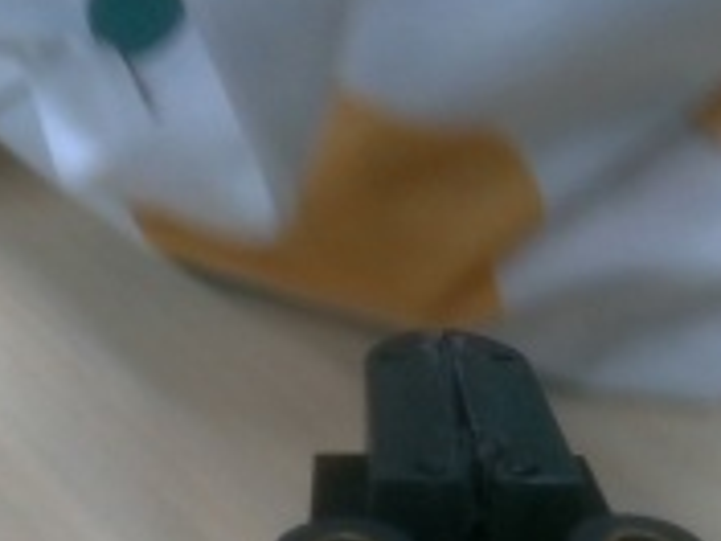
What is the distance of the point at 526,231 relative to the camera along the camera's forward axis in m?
0.172

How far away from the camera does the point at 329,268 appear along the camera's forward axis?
18.9 cm

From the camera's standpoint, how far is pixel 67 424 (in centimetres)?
22.1

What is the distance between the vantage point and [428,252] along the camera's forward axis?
0.177 metres

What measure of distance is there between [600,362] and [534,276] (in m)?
0.041

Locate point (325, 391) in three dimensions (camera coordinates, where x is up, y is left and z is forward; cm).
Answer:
(-3.1, 0.9, 22.5)

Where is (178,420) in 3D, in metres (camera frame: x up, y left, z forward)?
(-0.038, 0.046, 0.221)

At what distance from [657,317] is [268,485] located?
0.097 meters

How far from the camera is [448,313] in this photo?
0.610 ft

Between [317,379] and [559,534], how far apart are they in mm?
157

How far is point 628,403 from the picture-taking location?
219 millimetres

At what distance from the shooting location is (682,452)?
209 mm

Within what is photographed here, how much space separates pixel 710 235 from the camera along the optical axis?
18.5 centimetres

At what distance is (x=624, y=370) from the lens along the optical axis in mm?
210

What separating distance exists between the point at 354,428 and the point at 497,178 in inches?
3.23

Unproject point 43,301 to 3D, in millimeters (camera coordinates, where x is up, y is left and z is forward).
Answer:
(-9, 89, 249)
